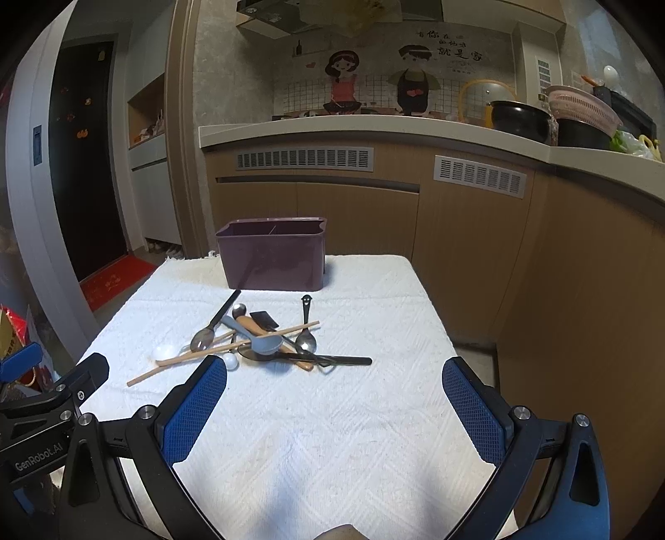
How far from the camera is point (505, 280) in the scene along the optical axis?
29.32 inches

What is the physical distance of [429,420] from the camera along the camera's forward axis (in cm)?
23.2

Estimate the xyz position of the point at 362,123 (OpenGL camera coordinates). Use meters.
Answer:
(0.087, 0.487, -0.677)

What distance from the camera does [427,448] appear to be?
0.666 ft

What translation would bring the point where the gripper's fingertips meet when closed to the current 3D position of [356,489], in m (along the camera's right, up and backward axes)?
(0.019, -0.149, -0.042)

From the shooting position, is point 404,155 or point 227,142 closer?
point 404,155

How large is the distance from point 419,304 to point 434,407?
0.198 m

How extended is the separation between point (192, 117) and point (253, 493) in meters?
1.286

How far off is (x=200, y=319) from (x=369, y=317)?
0.273 metres

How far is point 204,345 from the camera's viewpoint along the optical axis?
0.317 m

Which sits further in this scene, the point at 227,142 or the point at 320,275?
the point at 227,142

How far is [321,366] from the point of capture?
30.5 centimetres

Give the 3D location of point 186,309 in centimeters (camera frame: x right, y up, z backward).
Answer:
(-25.9, -4.9, -39.6)

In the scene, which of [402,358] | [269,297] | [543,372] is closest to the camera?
[402,358]

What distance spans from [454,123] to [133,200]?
8.167 ft

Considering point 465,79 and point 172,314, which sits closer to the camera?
point 172,314

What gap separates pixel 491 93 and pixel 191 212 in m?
1.578

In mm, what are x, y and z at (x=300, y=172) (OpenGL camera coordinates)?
(-121, 399, -872)

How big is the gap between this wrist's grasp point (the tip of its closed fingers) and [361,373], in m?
0.185

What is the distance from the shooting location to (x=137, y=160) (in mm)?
1471

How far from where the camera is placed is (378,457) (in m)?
0.200

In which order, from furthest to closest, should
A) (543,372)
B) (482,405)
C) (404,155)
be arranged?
(404,155), (543,372), (482,405)

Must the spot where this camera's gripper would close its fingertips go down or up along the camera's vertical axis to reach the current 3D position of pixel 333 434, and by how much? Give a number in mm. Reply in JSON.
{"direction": "down", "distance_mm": 117}

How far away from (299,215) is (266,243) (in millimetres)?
596

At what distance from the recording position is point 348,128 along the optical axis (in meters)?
0.702

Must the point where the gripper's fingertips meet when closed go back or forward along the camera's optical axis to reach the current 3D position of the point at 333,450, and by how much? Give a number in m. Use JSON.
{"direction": "forward", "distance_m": 0.080}

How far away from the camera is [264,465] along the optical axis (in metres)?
0.190
